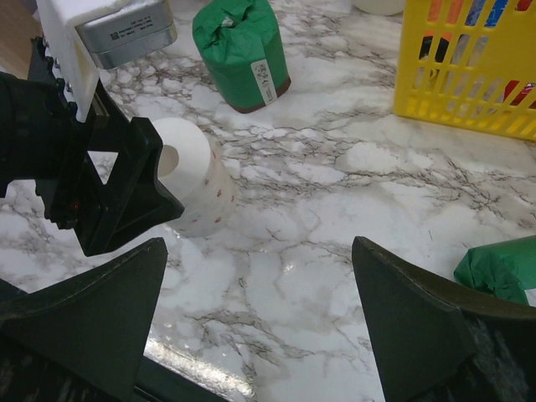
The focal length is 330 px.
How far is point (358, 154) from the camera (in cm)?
43.7
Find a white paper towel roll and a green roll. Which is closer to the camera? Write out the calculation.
White paper towel roll: pixel (193, 172), depth ~ 33.4 cm
Green roll: pixel (237, 37), depth ~ 37.9 cm
Comparison: 33.4 < 37.9
Answer: white paper towel roll
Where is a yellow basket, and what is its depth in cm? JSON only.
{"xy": [507, 60], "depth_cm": 29.8}
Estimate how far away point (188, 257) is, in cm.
42.3
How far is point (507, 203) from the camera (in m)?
0.385
